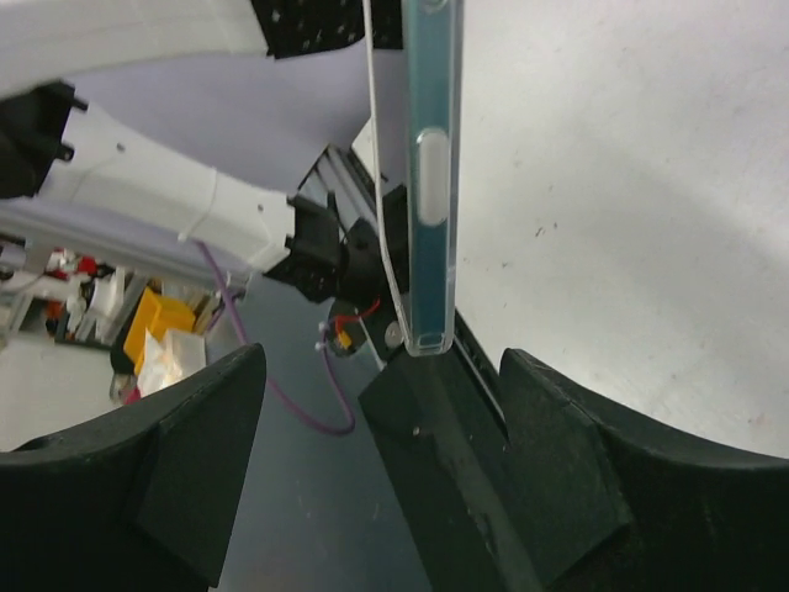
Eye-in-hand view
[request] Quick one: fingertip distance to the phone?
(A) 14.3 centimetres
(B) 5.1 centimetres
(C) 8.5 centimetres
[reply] C
